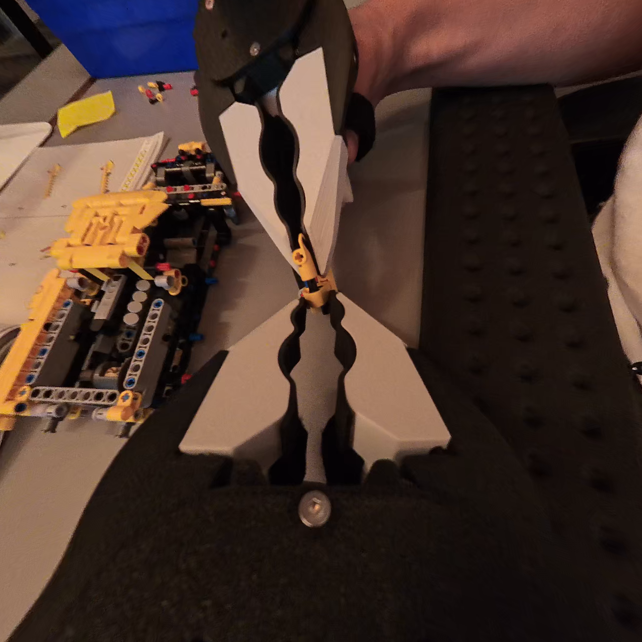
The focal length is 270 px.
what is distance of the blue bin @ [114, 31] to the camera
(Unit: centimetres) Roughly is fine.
36

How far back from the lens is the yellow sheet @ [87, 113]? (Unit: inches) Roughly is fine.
15

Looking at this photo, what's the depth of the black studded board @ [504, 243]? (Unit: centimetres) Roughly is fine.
17

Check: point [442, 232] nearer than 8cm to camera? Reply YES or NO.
NO

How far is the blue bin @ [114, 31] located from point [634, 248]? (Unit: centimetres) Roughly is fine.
60

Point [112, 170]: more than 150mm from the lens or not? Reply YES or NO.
YES

